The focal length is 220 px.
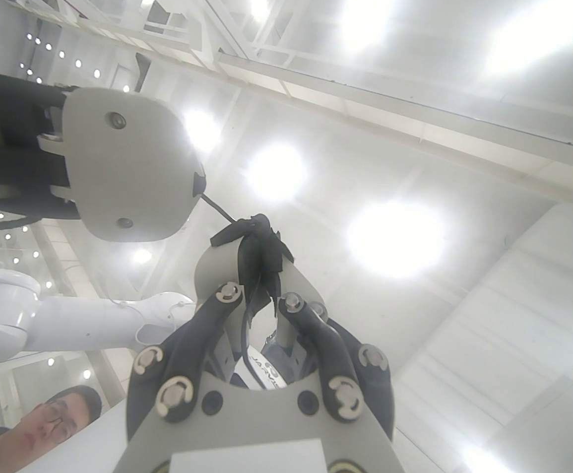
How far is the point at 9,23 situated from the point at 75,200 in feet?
24.199

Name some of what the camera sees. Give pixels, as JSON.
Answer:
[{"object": "black zip tie", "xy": [218, 208]}]

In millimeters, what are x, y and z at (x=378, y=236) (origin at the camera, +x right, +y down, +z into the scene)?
(2034, 25, 5200)

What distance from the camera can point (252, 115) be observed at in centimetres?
555.2

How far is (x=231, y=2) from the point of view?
15.265 feet

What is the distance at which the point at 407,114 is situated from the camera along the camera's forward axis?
451.3 centimetres

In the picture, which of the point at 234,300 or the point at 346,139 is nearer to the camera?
the point at 234,300

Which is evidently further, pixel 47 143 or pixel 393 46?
pixel 393 46

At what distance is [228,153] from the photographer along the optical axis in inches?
215.24

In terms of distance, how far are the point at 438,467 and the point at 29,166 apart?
261.60 inches

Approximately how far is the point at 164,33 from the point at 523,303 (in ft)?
29.068

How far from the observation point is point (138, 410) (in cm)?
5.7

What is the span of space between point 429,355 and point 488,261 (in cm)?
216.3

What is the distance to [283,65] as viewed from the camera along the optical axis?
5330mm

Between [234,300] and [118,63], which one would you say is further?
[118,63]

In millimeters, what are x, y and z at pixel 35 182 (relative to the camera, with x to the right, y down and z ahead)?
(-91, -19, 72)

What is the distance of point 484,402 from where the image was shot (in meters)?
4.323

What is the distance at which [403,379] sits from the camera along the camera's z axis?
480.0 centimetres
